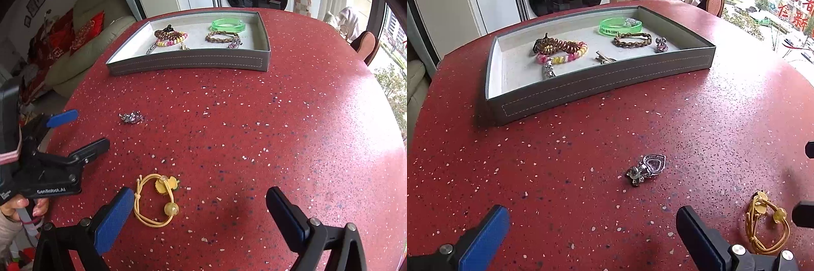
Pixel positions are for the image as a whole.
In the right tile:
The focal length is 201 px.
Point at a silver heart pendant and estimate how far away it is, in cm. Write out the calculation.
Location: (645, 169)
Endpoints: (641, 158), (652, 177)
Span in pixels = √((652 - 641)² + (177 - 158)²) = 22 px
Real span ≈ 1.7 cm
Depth = focal length · real span / span in pixels = 201 · 1.7 / 22 = 15.5 cm
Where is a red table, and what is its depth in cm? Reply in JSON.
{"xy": [703, 121], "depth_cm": 18.0}
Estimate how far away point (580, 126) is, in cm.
18.7
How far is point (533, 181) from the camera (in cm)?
15.7
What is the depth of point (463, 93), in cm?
25.2
